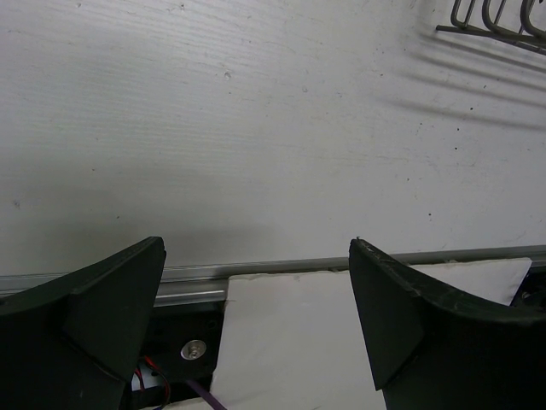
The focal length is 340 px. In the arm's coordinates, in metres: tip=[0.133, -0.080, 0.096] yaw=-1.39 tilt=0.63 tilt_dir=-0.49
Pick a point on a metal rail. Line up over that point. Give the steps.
Metal rail: at (281, 266)
Going straight down, the gripper lands at: (204, 186)
Error right in the image ≈ 0.059 m
Error up in the image ≈ -0.079 m
Image right, in the arm's axes = (cos(yaw), sin(yaw)) = (cos(-1.39), sin(-1.39)) = (0.180, -0.984)
Image up, in the arm's axes = (-sin(yaw), cos(yaw)) = (0.984, 0.180)
Move = error right * image right + error up * image up = 0.059 * (0.180, -0.984) + (-0.079) * (0.984, 0.180) = (-0.067, -0.072) m
Goal = tip + move = (0.133, -0.080) + (-0.067, -0.072) = (0.066, -0.152) m
Length of the move = sqrt((-0.067)^2 + (-0.072)^2) = 0.098 m
Already lined up (within 0.02 m)? 0.098 >= 0.02, so no
